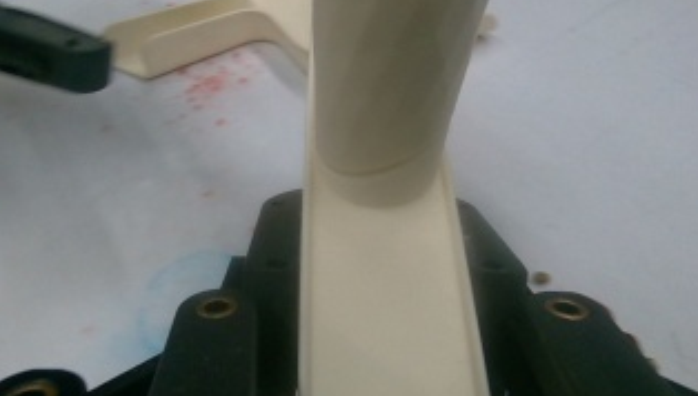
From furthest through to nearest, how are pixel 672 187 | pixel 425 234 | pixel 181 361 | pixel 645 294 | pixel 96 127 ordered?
pixel 96 127, pixel 672 187, pixel 645 294, pixel 425 234, pixel 181 361

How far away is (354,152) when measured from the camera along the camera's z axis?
0.084 m

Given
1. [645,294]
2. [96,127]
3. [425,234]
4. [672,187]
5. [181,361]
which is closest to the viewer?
[181,361]

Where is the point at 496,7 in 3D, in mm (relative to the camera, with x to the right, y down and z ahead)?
(85, -110, 289)

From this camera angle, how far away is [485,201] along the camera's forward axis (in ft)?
0.645

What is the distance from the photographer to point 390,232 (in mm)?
85

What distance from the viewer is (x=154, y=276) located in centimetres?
17.8

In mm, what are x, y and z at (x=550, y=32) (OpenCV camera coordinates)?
(109, -90, 271)

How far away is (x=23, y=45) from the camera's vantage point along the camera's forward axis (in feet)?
0.463

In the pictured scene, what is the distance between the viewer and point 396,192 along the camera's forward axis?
8.8cm

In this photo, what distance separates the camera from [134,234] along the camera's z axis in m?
0.192

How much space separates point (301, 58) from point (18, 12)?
13.0 centimetres

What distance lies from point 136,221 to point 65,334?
52mm

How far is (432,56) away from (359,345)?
0.142 feet

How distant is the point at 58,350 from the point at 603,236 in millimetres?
201

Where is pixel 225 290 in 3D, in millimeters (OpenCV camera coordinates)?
(-20, 15, 76)

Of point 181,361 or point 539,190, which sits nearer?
point 181,361

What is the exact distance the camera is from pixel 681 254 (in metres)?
0.178

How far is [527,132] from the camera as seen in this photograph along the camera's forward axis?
22.1cm

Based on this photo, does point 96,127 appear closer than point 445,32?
No

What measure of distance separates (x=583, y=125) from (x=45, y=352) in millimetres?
236

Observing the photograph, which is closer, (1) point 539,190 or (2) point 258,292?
(2) point 258,292

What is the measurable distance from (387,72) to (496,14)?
0.804 feet
